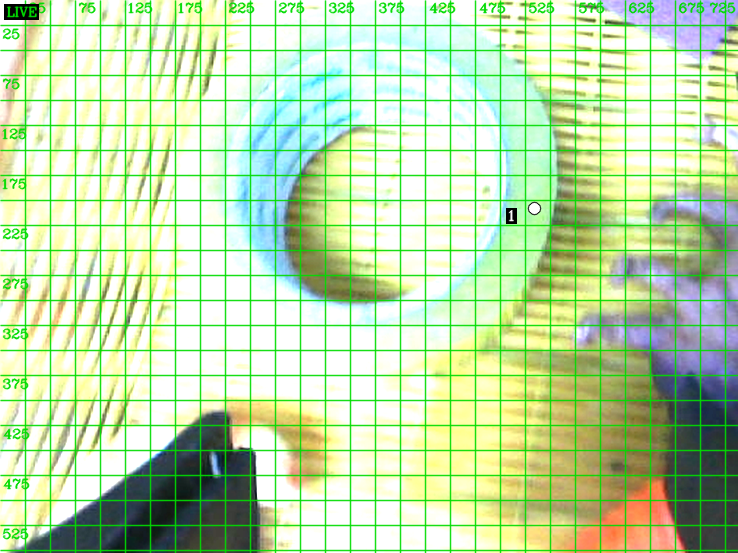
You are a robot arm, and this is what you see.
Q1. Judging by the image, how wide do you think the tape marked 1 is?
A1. About 111 mm.

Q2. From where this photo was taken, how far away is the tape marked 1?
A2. The tape marked 1 sits about 203 mm away.

